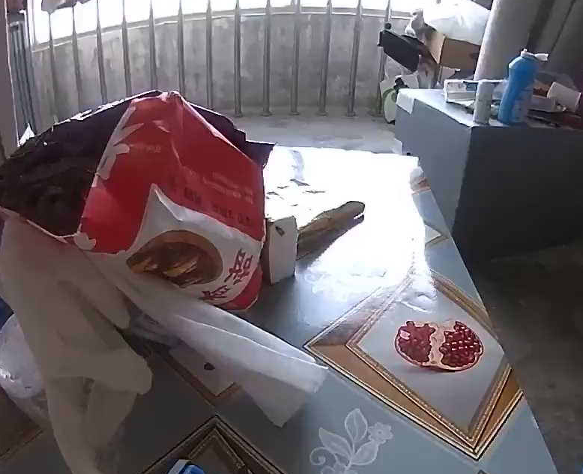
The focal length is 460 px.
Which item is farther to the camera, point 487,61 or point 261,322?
point 487,61

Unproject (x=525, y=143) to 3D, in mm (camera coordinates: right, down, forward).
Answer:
(559, -255, 1027)

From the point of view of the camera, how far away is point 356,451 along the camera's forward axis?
0.225m

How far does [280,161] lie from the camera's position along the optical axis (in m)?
0.565

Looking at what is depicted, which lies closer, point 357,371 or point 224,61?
point 357,371

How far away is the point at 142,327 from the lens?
10.05 inches

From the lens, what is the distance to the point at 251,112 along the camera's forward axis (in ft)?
7.936

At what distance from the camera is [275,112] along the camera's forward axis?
2.428m

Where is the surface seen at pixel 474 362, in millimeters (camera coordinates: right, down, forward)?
(119, 80, 276)

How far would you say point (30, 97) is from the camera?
166.6 cm

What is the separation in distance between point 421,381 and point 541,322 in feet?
2.894

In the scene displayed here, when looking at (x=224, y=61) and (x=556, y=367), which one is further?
(x=224, y=61)

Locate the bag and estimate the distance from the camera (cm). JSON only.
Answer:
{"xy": [171, 194], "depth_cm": 21.9}

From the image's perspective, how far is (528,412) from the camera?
242mm

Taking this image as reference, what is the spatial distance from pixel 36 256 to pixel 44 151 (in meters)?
0.050

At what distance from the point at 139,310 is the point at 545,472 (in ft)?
0.794

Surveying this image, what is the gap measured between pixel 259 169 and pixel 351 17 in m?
2.167

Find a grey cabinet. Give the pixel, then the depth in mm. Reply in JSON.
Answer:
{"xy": [508, 179], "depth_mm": 1073}

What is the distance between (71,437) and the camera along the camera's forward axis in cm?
18.1
